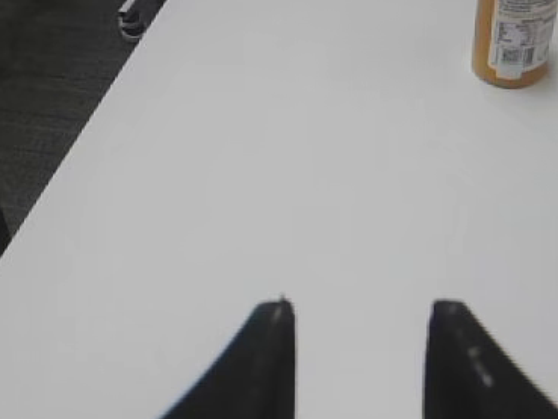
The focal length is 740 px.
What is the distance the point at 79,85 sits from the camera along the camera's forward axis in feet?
5.220

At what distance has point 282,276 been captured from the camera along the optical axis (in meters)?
0.419

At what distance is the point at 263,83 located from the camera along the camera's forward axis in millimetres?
526

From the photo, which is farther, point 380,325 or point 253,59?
point 253,59

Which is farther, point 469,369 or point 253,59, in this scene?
point 253,59

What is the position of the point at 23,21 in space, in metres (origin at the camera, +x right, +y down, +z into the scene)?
(-0.584, -0.433, 1.750)

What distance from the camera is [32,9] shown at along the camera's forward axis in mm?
1780

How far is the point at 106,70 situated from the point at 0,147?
277 millimetres

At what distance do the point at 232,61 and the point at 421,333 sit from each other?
0.849 ft

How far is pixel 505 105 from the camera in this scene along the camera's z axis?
49.1 centimetres

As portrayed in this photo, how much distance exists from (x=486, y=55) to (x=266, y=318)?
41.9cm

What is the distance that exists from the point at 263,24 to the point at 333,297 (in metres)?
0.256

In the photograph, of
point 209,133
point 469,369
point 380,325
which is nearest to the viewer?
point 469,369

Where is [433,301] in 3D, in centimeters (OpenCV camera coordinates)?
(8.3, 5.0, 39.8)

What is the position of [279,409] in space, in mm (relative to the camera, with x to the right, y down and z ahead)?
(0, 26, 100)

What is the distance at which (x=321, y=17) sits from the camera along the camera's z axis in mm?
573

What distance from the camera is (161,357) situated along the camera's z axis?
15.51 inches

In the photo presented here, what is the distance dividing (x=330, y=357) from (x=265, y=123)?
18.0 centimetres

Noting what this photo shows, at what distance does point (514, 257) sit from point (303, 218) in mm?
125

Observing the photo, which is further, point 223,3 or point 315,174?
point 223,3

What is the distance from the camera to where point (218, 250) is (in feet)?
1.424

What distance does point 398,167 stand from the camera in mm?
464

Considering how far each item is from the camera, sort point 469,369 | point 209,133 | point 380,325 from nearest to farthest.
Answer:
point 469,369
point 380,325
point 209,133
